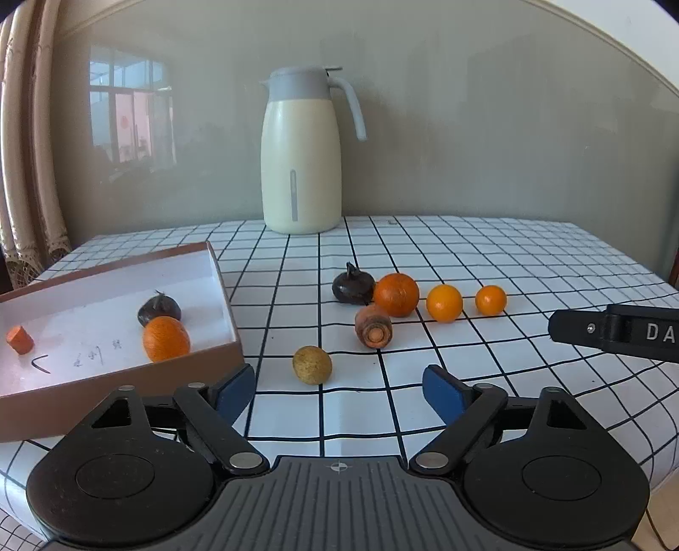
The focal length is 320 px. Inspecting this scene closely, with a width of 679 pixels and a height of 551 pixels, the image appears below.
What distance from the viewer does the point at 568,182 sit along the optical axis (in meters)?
0.59

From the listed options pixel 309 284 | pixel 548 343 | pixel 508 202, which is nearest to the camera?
pixel 548 343

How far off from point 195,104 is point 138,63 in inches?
7.35

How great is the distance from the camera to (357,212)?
23.82 inches

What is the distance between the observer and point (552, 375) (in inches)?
8.32

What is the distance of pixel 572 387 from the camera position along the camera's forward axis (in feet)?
0.64

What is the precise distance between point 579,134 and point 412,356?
73.6 cm

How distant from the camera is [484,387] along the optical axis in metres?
0.09

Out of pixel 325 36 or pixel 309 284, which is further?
pixel 325 36

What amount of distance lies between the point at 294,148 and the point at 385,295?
0.931ft

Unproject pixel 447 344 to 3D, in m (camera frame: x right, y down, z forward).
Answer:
(0.090, 0.044, 0.256)

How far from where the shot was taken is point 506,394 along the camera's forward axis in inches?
3.41

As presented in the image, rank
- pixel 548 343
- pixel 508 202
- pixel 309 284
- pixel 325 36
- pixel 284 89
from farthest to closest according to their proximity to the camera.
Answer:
1. pixel 508 202
2. pixel 325 36
3. pixel 284 89
4. pixel 309 284
5. pixel 548 343

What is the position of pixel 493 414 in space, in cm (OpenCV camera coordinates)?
(4.3, 3.4, 7.7)

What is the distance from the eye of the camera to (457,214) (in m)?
0.62

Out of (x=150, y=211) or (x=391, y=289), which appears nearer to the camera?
(x=391, y=289)

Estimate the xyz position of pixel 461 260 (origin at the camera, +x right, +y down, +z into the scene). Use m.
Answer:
(0.168, -0.044, 0.414)

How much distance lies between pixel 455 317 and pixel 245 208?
0.47 metres

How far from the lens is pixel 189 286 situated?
0.34 meters

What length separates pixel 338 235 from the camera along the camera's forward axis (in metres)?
0.49

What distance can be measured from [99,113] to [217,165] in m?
0.33

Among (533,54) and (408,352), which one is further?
(533,54)
